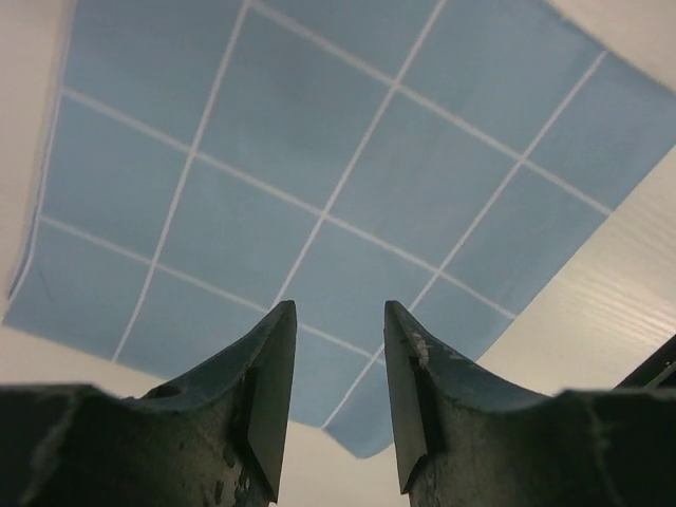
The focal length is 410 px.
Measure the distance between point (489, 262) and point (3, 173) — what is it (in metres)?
0.30

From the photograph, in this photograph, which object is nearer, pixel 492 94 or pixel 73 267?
pixel 492 94

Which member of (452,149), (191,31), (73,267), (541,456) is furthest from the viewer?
(73,267)

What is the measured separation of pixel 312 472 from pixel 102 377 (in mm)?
196

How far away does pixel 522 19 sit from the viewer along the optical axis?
0.20m

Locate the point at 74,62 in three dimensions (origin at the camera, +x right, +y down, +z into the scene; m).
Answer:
(-0.138, -0.097, 0.209)

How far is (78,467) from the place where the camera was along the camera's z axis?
0.03 m

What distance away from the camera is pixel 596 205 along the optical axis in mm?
244

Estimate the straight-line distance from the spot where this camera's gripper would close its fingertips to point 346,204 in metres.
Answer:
0.11

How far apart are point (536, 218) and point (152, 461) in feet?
0.82

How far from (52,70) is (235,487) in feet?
0.77

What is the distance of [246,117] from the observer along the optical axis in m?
0.22

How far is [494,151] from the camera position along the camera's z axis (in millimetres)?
229

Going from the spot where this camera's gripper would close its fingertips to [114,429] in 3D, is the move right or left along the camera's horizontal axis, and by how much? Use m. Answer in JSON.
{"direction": "left", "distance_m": 0.019}

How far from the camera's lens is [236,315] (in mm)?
285

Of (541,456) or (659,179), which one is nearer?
(541,456)

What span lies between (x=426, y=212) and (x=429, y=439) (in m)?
0.19

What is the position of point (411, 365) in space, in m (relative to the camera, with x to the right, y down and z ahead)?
(0.014, 0.024, 0.088)

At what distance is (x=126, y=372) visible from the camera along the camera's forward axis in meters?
0.31

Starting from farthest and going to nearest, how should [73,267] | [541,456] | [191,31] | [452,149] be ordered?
[73,267] → [452,149] → [191,31] → [541,456]

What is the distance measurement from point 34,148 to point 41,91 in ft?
0.11

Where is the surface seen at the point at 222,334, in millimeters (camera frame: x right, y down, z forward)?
(-87, 58, 293)

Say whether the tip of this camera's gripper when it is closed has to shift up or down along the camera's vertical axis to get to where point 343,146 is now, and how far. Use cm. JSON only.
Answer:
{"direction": "up", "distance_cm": 7.8}

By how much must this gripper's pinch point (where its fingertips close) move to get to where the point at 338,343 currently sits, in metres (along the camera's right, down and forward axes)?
(-0.002, 0.046, 0.147)

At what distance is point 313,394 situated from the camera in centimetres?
32.2

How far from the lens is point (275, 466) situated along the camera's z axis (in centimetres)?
10.1

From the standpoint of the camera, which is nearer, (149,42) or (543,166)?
(149,42)
